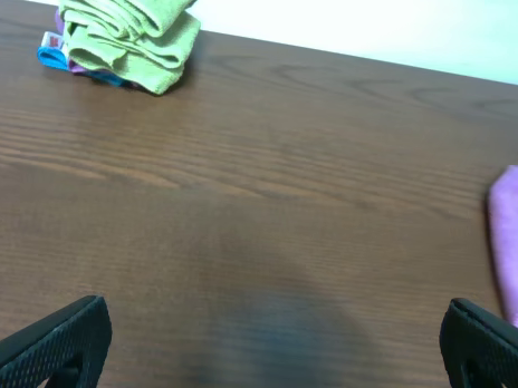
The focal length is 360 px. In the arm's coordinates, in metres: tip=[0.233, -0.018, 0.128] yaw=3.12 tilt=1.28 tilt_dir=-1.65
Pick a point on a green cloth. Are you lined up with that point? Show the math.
Green cloth: at (132, 29)
Going straight down, the gripper lands: below the picture
Gap right in the picture ≈ -0.133 m
Gap up in the picture ≈ 0.327 m
Picture right, in the arm's axes = (cos(yaw), sin(yaw)) = (cos(3.12), sin(3.12)) = (-1.000, 0.022)
Picture up, in the arm's axes = (-sin(yaw), cos(yaw)) = (-0.022, -1.000)
Move = gap right × picture right + gap up × picture up = -0.133 × (-1.000, 0.022) + 0.327 × (-0.022, -1.000) = (0.126, -0.330) m
New position = tip + move = (0.233, -0.018) + (0.126, -0.330) = (0.359, -0.348) m
Distance to move = √(0.126² + (-0.330)²) = 0.353 m
Lined up (within 0.02 m)? 0.353 ≥ 0.02, so no
